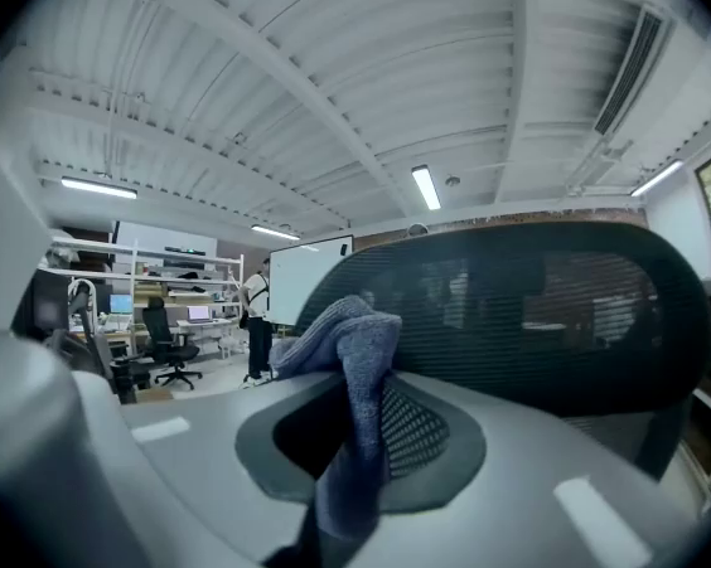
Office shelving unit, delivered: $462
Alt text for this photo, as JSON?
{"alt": "Wide-angle view of a workspace with a blue-grey cloth in front of a dark mesh chair back"}
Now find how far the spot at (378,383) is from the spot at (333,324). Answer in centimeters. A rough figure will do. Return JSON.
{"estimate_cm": 4}
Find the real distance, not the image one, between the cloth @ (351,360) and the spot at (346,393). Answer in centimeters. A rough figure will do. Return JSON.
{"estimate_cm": 2}
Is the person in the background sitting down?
No, they're standing.
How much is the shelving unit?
$462
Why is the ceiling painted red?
The ceiling isn't red; it looks white or pale grey.
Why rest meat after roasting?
Resting lets the juices settle so the meat stays moist when you cut it.
